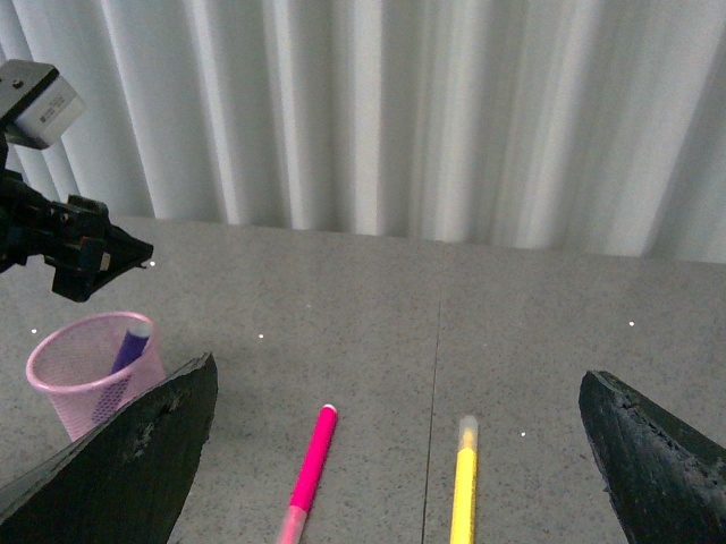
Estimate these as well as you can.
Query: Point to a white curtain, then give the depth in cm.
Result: (397, 113), 63.1 centimetres
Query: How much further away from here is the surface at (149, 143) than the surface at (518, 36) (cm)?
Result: 13.4 centimetres.
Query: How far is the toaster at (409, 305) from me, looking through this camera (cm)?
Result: Not in view.
